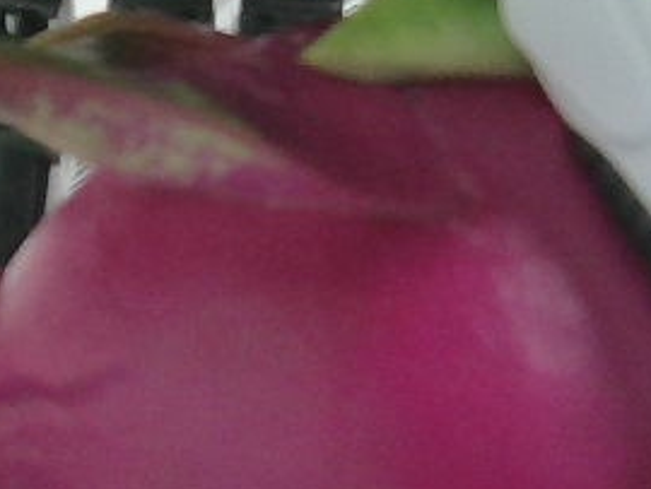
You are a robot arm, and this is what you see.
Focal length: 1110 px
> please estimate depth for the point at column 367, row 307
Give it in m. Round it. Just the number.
0.09
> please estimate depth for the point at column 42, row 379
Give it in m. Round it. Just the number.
0.10
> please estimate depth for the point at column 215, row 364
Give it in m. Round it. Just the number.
0.09
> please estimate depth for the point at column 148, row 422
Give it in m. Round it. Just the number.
0.09
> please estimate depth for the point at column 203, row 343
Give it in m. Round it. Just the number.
0.09
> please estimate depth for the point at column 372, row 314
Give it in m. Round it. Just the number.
0.09
